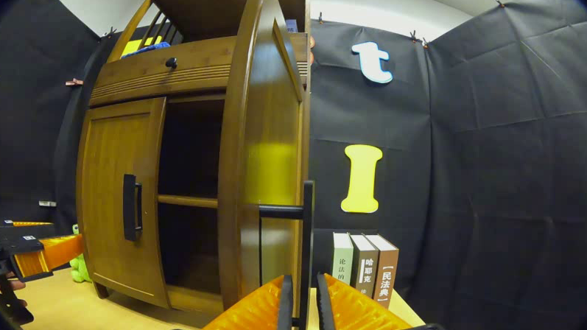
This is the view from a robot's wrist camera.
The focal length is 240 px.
1. Give the depth of the spot at (345,278) relative to the camera. Measure in centimetres. Roughly is fine. Tell me briefly.
I'd estimate 47 cm.
2. Out of the spot at (131,226) and the spot at (330,153), which is closer in? Tell me briefly.
The spot at (131,226) is closer.
3. In this image, which is closer: the spot at (462,32) or the spot at (197,71)? Tell me briefly.
The spot at (197,71) is closest.
4. From the spot at (353,203), how far is the spot at (131,226)? Measure in centimetres. Roughly is fine. Tell me briefly.
Just about 86 cm.
5. What's the range from the camera to the spot at (353,203)? Measure in centimetres. Roughly is fine. Tell me briefly.
100 cm or so.
6. Under 40 cm from the camera, the spot at (475,297)?
No
7. Checking: how far is the spot at (345,278) from the spot at (475,297)? Measure in centimetres. Roughly is fine. Tell me briefly.
They're about 68 cm apart.
